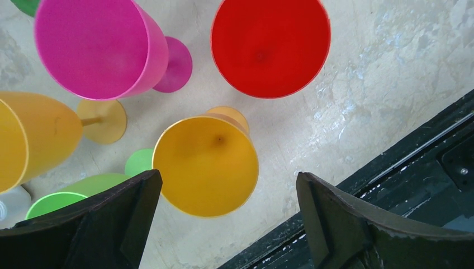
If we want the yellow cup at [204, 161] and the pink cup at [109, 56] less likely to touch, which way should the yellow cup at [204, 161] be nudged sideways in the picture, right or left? right
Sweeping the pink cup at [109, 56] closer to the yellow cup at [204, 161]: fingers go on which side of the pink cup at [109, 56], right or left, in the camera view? left
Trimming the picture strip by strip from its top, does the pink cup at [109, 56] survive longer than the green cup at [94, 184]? no
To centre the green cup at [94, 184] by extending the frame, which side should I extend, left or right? left
